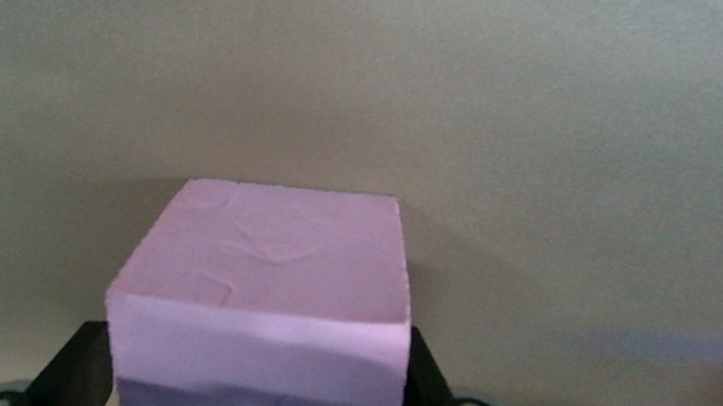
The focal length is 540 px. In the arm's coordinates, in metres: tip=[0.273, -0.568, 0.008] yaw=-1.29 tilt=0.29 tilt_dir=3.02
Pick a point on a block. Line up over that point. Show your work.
Block: at (260, 307)
Where the gripper would land: (259, 324)
Offset right in the image: about 0.012 m
Offset up in the image: about 0.052 m
Image right, in the arm's axes = (cos(yaw), sin(yaw)) = (cos(-1.29), sin(-1.29)) = (0.277, -0.961)
Image up, in the arm's axes = (-sin(yaw), cos(yaw)) = (0.961, 0.277)
Move = offset right * image right + offset up * image up = 0.012 * (0.277, -0.961) + 0.052 * (0.961, 0.277) = (0.053, 0.003) m
Target = tip + move = (0.273, -0.568) + (0.053, 0.003) = (0.326, -0.565) m
Length of the move = sqrt(0.053^2 + 0.003^2) = 0.053 m
Already lined up (within 0.02 m)? 0.053 >= 0.02, so no
